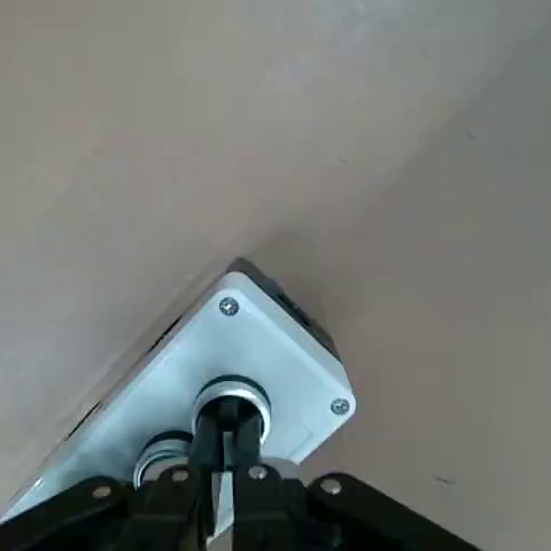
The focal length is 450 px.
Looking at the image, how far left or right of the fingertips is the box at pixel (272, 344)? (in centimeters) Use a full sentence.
To be in line with the box at pixel (272, 344), the fingertips should slide 1.4 centimeters to the right.

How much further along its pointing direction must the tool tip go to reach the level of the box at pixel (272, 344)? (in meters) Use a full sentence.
Looking down the gripper's axis, the fingertips are behind the box at pixel (272, 344) by 0.011 meters.

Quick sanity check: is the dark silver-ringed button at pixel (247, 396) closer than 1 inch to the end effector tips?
yep

